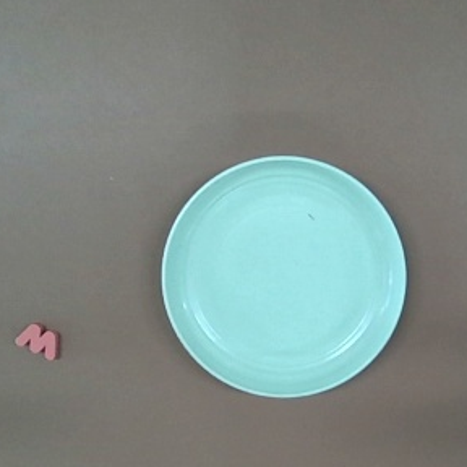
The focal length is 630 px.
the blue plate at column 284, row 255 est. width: 19.8cm
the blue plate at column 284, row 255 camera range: 52.6cm
